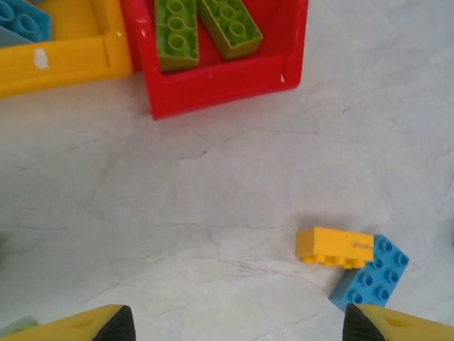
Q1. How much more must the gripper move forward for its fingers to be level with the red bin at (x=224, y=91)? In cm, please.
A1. The red bin at (x=224, y=91): 19.2 cm.

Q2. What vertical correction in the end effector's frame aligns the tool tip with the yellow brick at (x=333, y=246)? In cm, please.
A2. You'd move 7.2 cm down.

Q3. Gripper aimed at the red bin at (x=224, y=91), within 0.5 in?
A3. No.

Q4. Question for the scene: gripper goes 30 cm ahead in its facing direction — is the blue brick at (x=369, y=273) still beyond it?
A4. No.

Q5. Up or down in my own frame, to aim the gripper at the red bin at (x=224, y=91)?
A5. In gripper coordinates, pointing straight at the red bin at (x=224, y=91) requires the gripper to move up.

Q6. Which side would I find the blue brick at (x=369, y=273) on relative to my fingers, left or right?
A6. Confirmed: right.

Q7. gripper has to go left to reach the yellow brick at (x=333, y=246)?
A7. No.

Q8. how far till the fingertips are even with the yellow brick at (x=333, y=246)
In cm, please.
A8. About 13.8 cm, forward only.

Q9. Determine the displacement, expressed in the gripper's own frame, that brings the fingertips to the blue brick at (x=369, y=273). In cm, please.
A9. Move the gripper 9.9 cm right, 9.9 cm down and 14.1 cm forward.

